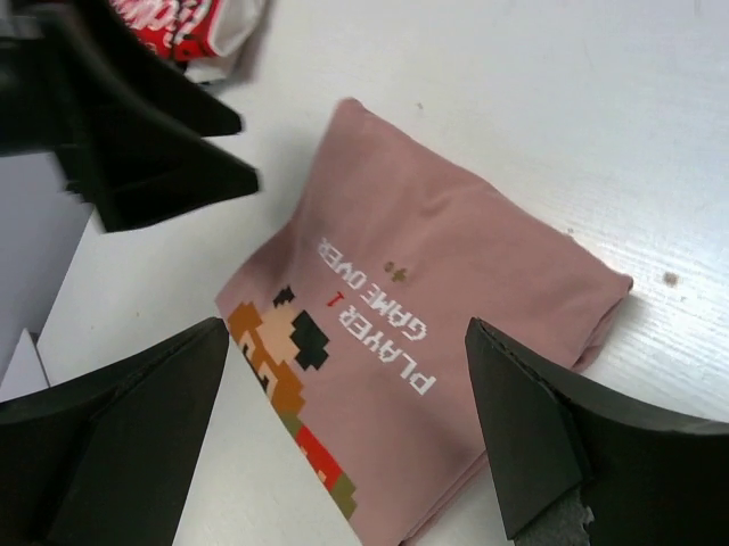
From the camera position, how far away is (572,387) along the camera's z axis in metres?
0.089

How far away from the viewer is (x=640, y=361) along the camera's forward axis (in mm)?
221

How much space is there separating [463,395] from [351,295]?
0.100 metres

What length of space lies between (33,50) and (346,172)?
0.621ft

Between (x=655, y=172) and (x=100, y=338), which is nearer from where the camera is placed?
(x=655, y=172)

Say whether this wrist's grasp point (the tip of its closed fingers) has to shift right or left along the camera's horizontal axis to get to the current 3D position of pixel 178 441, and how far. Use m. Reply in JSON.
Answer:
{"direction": "left", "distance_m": 0.041}

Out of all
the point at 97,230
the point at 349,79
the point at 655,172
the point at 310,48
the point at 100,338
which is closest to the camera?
the point at 655,172

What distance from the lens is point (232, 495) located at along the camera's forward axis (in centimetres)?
37.4

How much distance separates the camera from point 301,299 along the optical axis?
328 mm

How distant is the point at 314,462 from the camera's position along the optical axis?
0.288 m

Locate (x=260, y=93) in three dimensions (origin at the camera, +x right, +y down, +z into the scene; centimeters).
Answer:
(-11.0, -19.6, 46.8)

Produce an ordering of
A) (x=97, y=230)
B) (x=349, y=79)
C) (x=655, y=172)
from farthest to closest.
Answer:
(x=97, y=230), (x=349, y=79), (x=655, y=172)

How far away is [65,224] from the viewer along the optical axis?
71.1 centimetres

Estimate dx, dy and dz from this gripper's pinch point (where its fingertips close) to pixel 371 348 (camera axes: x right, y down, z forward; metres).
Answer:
(0.011, 0.026, 0.130)

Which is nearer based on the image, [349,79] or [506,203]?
[506,203]

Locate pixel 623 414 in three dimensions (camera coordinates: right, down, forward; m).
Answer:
(0.043, 0.022, 0.073)

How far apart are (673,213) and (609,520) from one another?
0.689 ft

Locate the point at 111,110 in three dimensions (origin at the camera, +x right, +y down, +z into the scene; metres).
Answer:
(-0.116, -0.077, 0.202)

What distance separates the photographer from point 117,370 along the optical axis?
9.6 centimetres

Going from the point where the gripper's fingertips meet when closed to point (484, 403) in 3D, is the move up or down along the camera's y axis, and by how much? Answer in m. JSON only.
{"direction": "down", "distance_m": 0.019}

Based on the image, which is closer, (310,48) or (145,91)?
(145,91)

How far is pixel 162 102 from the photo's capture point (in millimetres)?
296

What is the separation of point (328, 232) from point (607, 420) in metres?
0.278

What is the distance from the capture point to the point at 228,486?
38.0 centimetres

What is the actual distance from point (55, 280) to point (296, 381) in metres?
0.647

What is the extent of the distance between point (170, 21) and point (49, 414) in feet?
1.689

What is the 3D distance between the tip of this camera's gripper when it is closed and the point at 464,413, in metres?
0.127
